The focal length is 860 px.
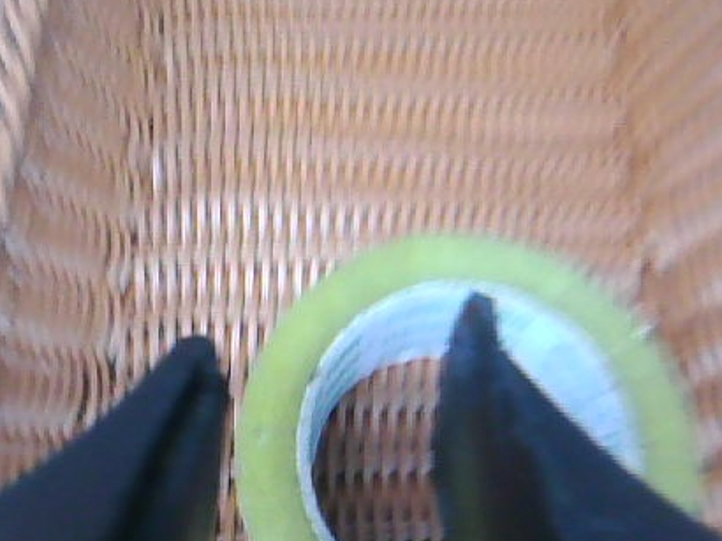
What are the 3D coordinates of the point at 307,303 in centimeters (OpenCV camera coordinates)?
(-1.4, 0.8, 22.2)

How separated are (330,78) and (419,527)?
0.157m

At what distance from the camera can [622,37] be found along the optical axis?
0.315 metres

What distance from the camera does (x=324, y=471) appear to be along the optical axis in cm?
26.1

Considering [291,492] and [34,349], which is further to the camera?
[34,349]

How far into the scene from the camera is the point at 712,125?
0.271 m

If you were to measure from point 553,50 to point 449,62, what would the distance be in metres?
0.039

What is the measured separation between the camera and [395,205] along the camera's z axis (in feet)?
0.962

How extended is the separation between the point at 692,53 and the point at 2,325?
226mm

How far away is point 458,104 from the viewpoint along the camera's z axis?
0.309 m

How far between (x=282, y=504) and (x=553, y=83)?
18.6cm

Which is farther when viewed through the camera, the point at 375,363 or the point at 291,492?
the point at 375,363

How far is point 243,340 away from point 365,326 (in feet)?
0.214

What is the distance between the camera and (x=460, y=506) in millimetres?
117

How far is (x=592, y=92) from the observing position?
1.022 ft

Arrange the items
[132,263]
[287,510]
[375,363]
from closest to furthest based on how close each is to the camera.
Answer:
[287,510] → [375,363] → [132,263]

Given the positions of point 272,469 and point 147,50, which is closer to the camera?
point 272,469

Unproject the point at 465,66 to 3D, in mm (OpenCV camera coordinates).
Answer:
(39, -76, 315)

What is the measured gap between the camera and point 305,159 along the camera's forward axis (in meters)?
0.299

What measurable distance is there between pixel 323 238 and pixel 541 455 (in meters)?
0.203

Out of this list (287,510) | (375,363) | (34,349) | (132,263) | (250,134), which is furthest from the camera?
(250,134)

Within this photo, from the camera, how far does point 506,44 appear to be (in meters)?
0.319

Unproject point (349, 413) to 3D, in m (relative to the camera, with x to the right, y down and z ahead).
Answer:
(-0.004, 0.043, 0.268)
